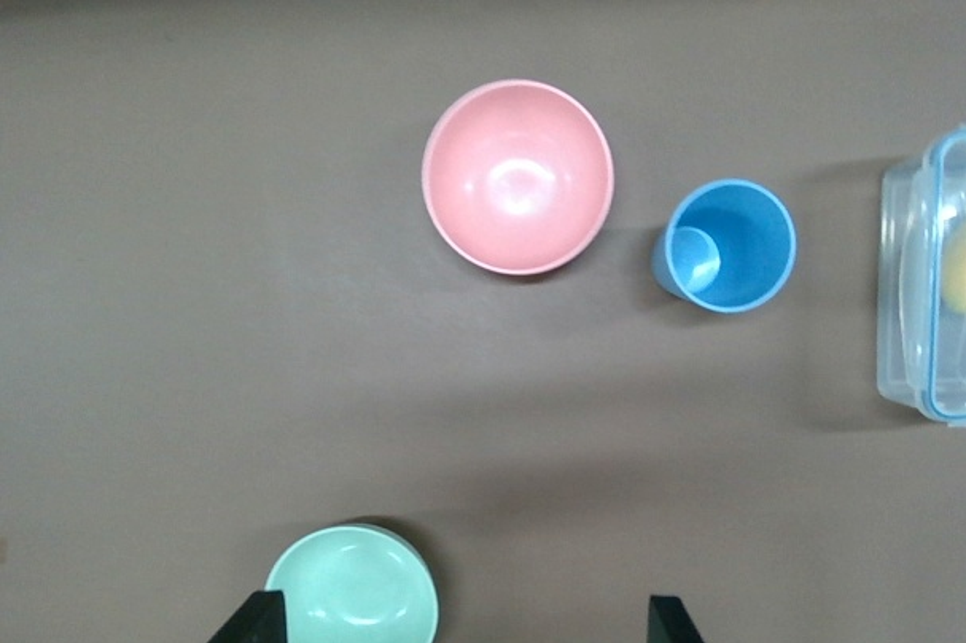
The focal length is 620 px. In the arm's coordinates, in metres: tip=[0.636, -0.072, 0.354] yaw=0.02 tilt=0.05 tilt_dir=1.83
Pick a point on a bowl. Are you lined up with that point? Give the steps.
Bowl: pixel (518, 175)
Spot straight below the gripper: (501, 427)
Error right in the picture ~ 0.015 m
Error up in the picture ~ 0.201 m
Picture right, in the arm's axes = (cos(yaw), sin(yaw)) = (cos(0.02), sin(0.02)) = (1.000, 0.020)
Picture up, in the arm's axes = (-sin(yaw), cos(yaw)) = (-0.020, 1.000)
Move = error right * picture right + error up * picture up = 0.015 * (1.000, 0.020) + 0.201 * (-0.020, 1.000) = (0.011, 0.201) m
New position = tip + move = (0.636, -0.072) + (0.011, 0.201) = (0.647, 0.129) m
Distance to move = sqrt(0.011**2 + 0.201**2) = 0.201 m
Lined up (within 0.02 m)? 0.201 >= 0.02, so no
